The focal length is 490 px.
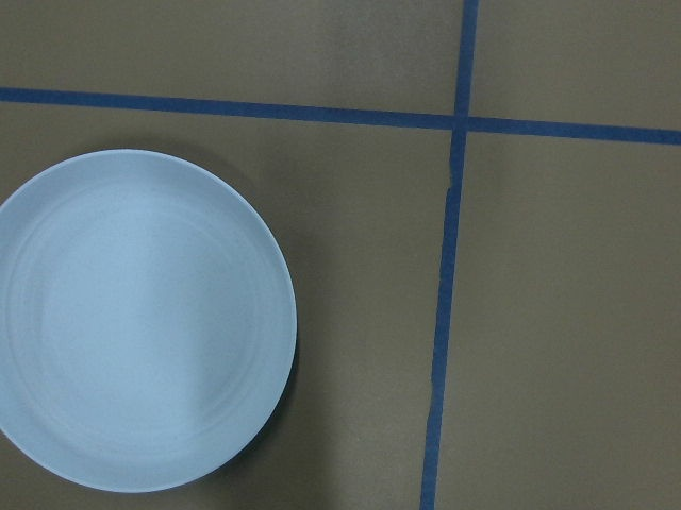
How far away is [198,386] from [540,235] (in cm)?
25.9

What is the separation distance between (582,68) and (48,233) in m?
0.383

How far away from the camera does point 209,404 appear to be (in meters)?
0.342

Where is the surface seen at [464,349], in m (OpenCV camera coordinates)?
(0.085, 0.067, 0.343)

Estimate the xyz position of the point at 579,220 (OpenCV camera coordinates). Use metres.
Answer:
(0.164, -0.023, 0.339)

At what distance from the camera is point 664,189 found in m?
0.337

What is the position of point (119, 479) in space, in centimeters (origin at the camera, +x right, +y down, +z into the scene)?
(-14.9, 15.2, 32.9)

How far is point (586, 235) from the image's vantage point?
339 millimetres

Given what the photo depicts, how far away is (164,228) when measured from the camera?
342mm

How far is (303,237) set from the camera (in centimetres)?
34.6

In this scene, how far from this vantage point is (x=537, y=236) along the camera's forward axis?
0.340 metres

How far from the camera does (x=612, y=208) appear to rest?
33.8 cm

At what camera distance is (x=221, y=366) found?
343mm

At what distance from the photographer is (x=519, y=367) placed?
342mm

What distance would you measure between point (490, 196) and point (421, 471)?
0.651 feet

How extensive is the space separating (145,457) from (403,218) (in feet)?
0.795

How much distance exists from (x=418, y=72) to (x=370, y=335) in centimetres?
18.6

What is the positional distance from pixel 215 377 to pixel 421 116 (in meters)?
0.231
